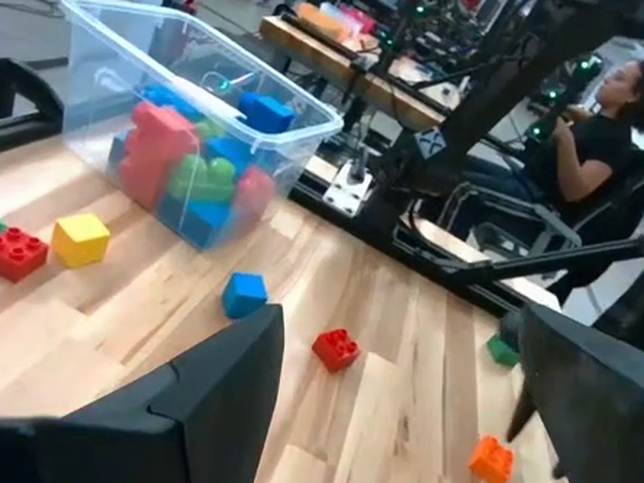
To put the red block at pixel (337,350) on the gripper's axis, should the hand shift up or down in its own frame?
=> In the gripper frame, the vertical direction toward the red block at pixel (337,350) is down.
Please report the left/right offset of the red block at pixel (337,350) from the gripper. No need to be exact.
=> That's 4 centimetres left.
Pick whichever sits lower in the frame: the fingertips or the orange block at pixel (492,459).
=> The orange block at pixel (492,459) is lower in the frame.
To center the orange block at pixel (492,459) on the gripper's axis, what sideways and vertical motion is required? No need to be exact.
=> Aligning the claw with the orange block at pixel (492,459) in gripper coordinates takes 10 centimetres right and 27 centimetres down.
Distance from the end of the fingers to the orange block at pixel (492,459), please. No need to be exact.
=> About 37 centimetres from the orange block at pixel (492,459).
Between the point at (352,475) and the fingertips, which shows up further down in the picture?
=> The point at (352,475) is further down in the picture.
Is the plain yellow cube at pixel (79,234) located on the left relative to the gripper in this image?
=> yes
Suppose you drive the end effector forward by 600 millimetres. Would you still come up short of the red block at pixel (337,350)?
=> no
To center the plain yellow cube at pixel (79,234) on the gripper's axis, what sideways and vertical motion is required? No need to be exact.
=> To line the gripper up with the plain yellow cube at pixel (79,234) in its own frame, it should move 24 centimetres left and 6 centimetres down.
